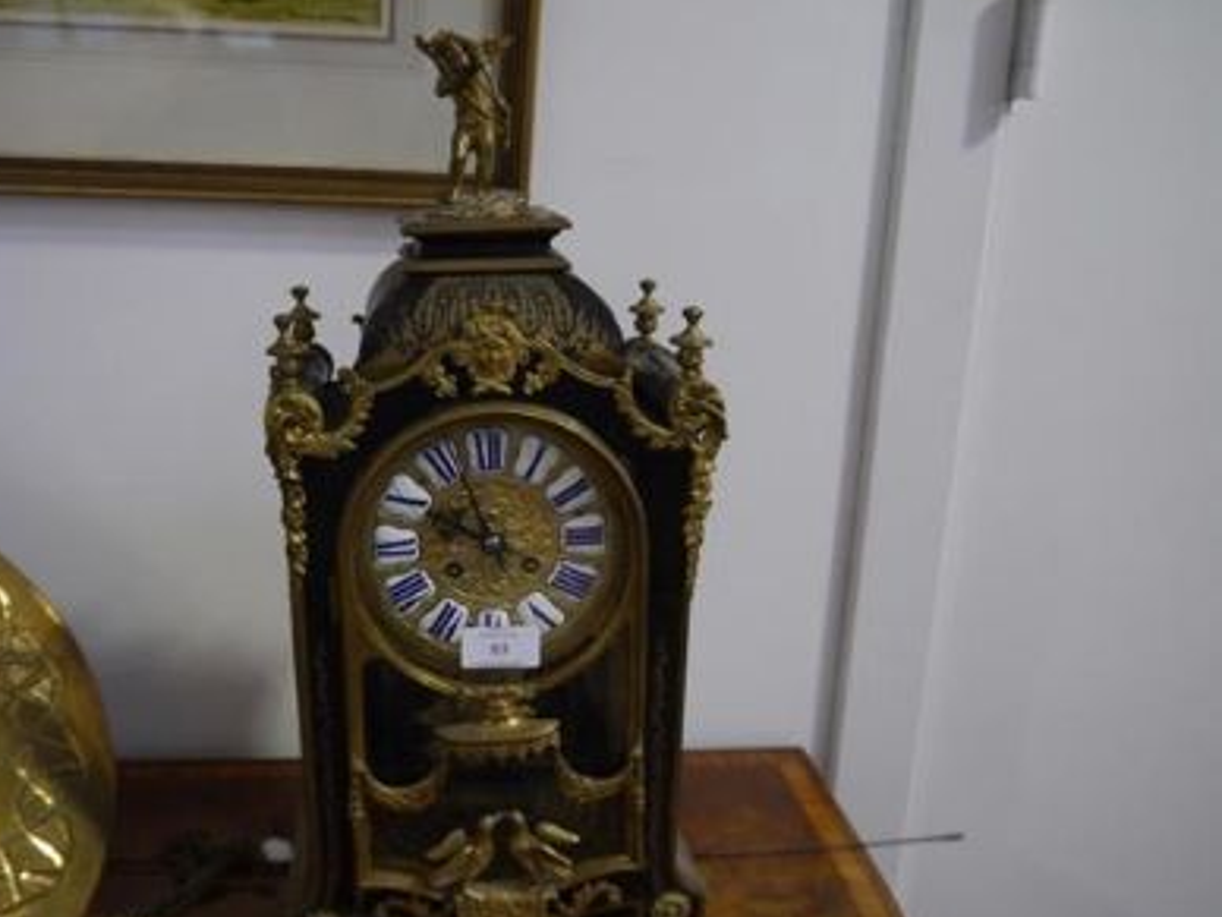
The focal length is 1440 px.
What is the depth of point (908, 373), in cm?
99.6
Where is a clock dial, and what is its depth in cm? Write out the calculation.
Position in the image: (492, 534)
Edge pixels: (366, 556), (625, 508)
Size in the image = √((625 - 366)² + (556 - 508)²) = 263 px
True size ≈ 14.2 cm
Depth = focal length × true size / size in the image = 1440 × 14.2 / 263 = 77.7 cm
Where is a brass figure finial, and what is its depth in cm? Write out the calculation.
Position in the image: (470, 105)
Edge pixels: (461, 36), (483, 193)
Size in the image = √((483 - 461)² + (193 - 36)²) = 159 px
True size ≈ 8.6 cm
Depth = focal length × true size / size in the image = 1440 × 8.6 / 159 = 77.9 cm
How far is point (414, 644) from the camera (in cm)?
78.8
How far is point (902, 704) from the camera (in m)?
1.08
